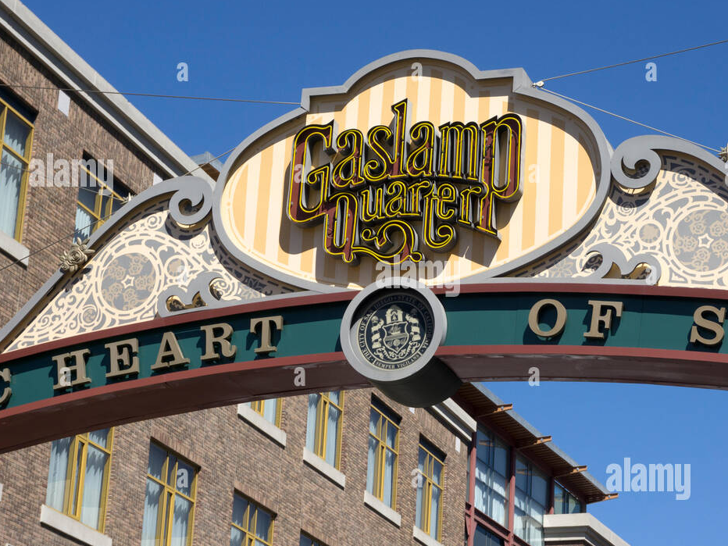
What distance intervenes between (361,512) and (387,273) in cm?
2116

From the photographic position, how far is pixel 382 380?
10.2m

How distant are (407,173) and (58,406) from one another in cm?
325

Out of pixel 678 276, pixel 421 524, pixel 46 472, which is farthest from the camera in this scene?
pixel 421 524

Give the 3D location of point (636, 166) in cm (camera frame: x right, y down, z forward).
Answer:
(203, -79, 1066)

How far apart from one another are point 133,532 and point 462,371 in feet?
50.0

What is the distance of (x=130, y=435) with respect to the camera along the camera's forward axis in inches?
973

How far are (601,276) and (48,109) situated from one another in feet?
50.0

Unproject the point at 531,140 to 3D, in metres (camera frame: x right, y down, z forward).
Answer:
(1.30, -1.02, 11.09)

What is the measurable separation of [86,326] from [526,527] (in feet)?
104

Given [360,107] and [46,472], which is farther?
[46,472]

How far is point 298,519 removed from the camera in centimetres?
2921

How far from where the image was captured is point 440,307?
10.2 meters

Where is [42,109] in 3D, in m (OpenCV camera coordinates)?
(-5.16, -2.62, 23.37)

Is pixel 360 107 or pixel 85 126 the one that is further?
pixel 85 126

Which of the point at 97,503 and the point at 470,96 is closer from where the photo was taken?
the point at 470,96

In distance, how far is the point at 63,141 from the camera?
23.9 meters

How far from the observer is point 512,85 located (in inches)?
447

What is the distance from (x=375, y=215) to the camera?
11.1 meters

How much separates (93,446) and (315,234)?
13501 mm

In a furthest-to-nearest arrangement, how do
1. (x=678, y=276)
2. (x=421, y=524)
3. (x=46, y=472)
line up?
(x=421, y=524) → (x=46, y=472) → (x=678, y=276)

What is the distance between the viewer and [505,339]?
10109 mm

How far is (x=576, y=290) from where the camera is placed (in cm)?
1007
